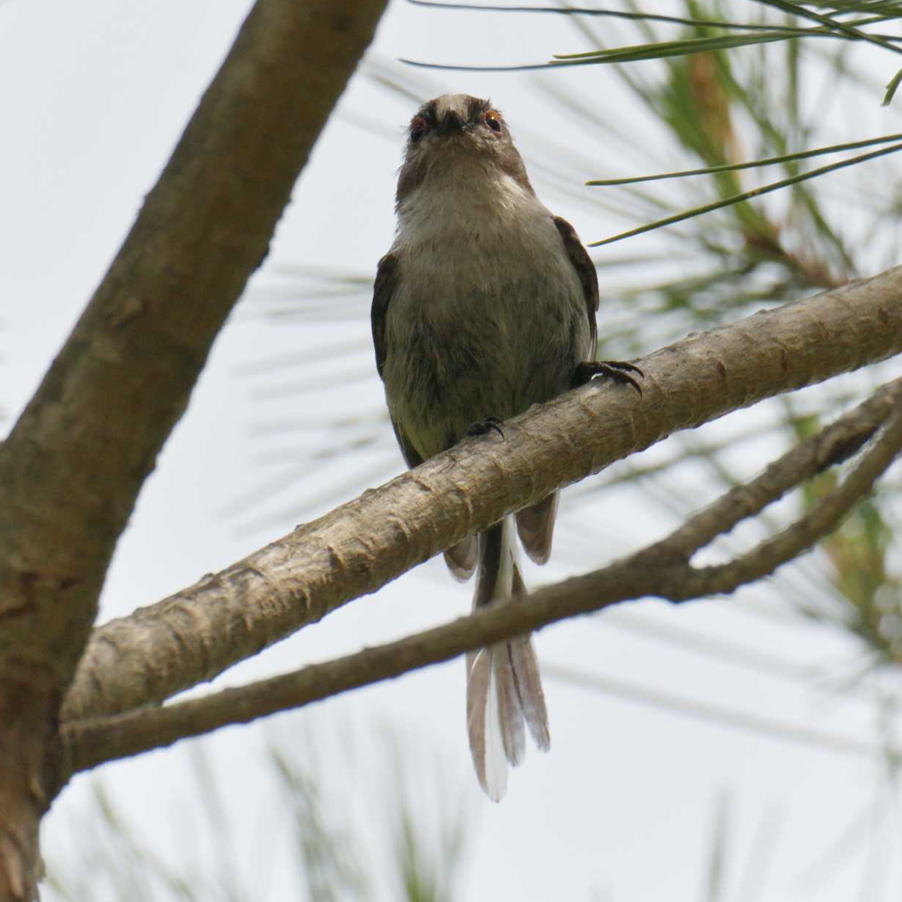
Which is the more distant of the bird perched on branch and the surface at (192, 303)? Measured from the camera, the farther of the bird perched on branch and the surface at (192, 303) is the bird perched on branch.
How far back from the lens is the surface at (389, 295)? Along the camera's viewing axis, the surface at (389, 295) is 413 mm out.
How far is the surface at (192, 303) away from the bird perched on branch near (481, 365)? Taking depth into account, the surface at (192, 303) and the bird perched on branch near (481, 365) are 187 mm apart.
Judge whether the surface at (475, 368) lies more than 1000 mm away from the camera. No.
